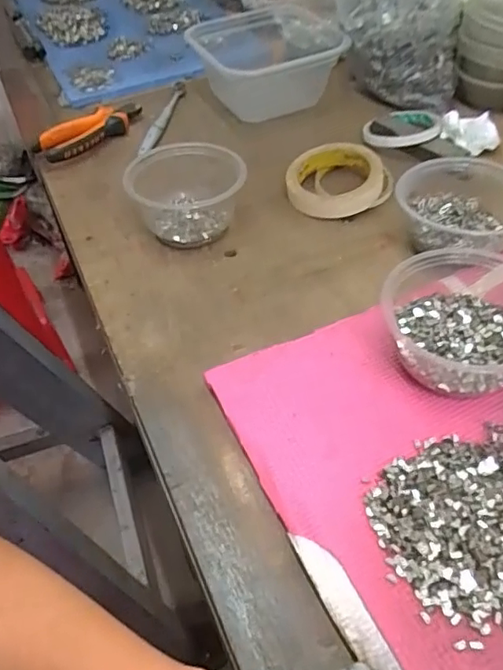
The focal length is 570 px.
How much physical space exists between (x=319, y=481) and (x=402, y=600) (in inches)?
3.34

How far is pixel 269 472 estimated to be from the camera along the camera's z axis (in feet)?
1.30

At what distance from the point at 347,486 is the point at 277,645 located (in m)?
0.10

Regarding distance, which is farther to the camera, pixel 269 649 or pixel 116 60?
pixel 116 60

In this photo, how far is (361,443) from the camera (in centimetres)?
40.3

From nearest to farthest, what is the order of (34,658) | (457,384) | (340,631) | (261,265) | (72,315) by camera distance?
(34,658), (340,631), (457,384), (261,265), (72,315)

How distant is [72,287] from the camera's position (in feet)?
5.04

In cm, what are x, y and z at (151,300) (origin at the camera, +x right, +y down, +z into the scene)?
(-9.1, -3.2, 51.8)

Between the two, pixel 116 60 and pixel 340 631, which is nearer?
pixel 340 631

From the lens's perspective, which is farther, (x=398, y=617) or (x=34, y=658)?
(x=398, y=617)

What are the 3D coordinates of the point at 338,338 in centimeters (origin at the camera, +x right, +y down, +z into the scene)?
(7.0, 0.3, 46.8)

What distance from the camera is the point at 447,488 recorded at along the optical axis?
0.36 m

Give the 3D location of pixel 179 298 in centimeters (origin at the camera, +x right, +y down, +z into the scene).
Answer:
(-6.5, -3.3, 51.8)

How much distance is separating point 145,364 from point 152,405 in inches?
1.59

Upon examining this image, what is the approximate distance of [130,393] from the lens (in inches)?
17.86

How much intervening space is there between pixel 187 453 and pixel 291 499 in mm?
83

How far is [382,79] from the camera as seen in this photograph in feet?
2.29

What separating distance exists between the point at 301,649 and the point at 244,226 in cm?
38.0

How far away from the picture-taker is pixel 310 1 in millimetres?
857

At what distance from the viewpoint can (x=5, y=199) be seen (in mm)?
1544

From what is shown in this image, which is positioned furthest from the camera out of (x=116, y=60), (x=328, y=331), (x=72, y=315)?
(x=72, y=315)

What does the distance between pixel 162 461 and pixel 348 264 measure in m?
0.26

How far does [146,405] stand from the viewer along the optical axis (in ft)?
1.48
